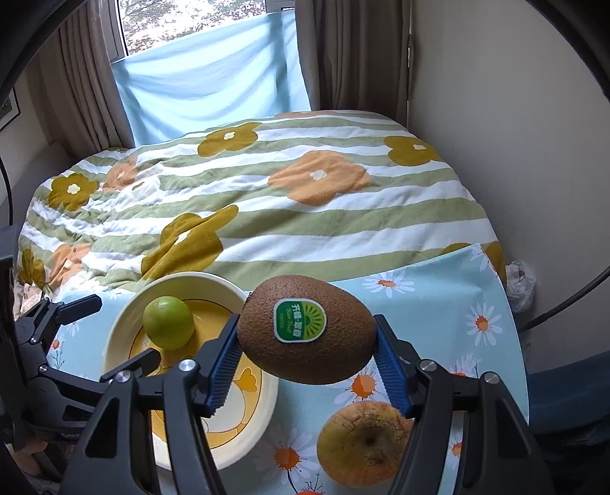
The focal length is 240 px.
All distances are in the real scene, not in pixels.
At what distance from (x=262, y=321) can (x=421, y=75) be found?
4.102 feet

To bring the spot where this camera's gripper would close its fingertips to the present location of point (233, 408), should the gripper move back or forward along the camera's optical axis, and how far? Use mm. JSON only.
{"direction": "forward", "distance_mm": 42}

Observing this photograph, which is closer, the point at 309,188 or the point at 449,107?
the point at 309,188

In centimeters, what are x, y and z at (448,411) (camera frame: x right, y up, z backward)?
(4.2, -4.5, -4.9)

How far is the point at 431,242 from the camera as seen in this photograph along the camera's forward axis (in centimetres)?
46.6

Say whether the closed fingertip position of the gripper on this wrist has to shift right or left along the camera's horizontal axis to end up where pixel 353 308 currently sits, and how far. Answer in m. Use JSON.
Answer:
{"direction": "right", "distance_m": 0.020}

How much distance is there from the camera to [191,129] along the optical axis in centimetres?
112.9

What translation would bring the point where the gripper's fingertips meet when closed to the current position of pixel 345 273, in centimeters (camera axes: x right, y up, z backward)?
(7.8, 0.9, -33.1)

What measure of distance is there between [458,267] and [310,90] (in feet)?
3.916

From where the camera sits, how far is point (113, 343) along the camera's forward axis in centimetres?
18.0

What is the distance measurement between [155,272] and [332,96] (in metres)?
1.173

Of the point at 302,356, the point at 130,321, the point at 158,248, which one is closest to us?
the point at 302,356

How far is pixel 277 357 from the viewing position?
0.287 ft

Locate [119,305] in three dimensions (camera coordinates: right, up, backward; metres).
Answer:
(-0.257, -0.063, -0.243)

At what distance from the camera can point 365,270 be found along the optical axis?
1.498 feet

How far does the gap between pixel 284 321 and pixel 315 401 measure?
5.33 inches

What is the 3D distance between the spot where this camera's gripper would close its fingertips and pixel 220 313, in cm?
13.0

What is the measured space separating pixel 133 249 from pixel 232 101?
1.012 meters

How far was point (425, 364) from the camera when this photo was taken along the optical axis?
0.071m

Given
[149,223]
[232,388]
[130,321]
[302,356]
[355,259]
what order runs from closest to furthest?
[302,356], [232,388], [130,321], [355,259], [149,223]

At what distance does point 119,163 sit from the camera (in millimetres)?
855

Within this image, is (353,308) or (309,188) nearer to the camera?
(353,308)

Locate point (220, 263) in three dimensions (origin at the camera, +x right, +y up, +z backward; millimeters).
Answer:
(-184, -8, -484)

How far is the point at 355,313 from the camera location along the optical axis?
98mm

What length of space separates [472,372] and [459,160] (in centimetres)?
88.4

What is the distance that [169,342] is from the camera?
0.594 ft

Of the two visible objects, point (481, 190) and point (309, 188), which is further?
point (481, 190)
